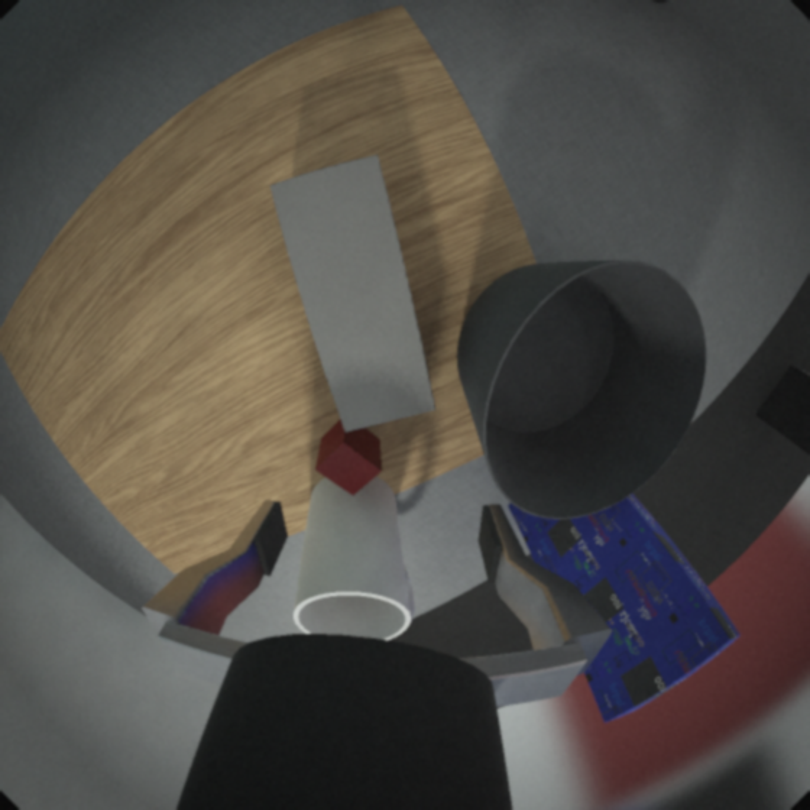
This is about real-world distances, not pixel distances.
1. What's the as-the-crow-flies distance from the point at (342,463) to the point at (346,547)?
53mm
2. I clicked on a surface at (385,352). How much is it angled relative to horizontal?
0 deg
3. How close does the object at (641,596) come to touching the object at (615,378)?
12mm
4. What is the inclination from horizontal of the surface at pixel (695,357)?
84 deg
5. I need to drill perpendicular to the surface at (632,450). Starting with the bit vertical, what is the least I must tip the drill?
84 deg
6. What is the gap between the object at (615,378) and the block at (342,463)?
67mm
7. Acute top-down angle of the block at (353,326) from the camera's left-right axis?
77 deg
